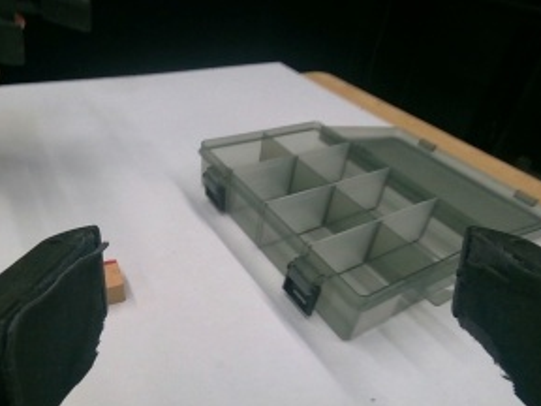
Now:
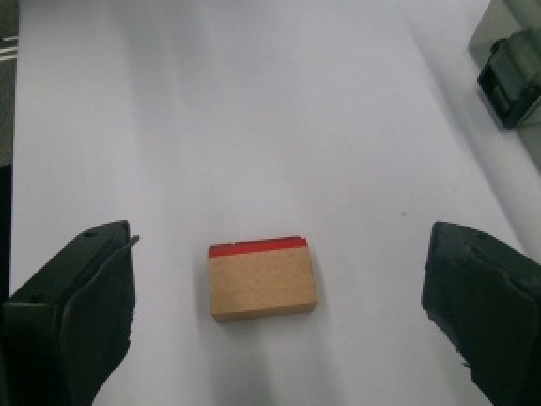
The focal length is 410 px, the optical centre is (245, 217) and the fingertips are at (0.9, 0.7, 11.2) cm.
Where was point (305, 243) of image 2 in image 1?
[116, 259]
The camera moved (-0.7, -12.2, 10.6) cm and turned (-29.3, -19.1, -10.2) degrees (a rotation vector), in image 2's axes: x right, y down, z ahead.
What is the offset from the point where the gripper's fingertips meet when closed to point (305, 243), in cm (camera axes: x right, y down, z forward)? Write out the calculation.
Match in image 1: (116, 259)
Lens distortion: small
Without the rotation = (116, 259) rotated by (29.3, 19.1, 10.2) degrees = (268, 29)
Disparity in y = 29 - 243 = -214 px
Pixels from centre = 29 - 217 = -188 px
Depth = (focal length * move down - pixels from centre * move ahead) / disparity = (410 * (-12.2) - (-188) * 10.6) / (-214) = (-5002 - (-1992.8)) / (-214) = -3009.2 / (-214) = 14.1 cm
Right of the camera = (x - centre x) * depth / focal length = (305 - 245) * 14.1 / 410 = 2.1 cm
Down from the camera = (y - centre y) * depth / focal length = (243 - 217) * 14.1 / 410 = 0.9 cm
Offset = (right, down, depth) - fingertips = (2.1, 0.9, 14.1) - (0.9, 0.7, 11.2) = (1.2, 0.2, 2.9) cm
Between the fingers? no
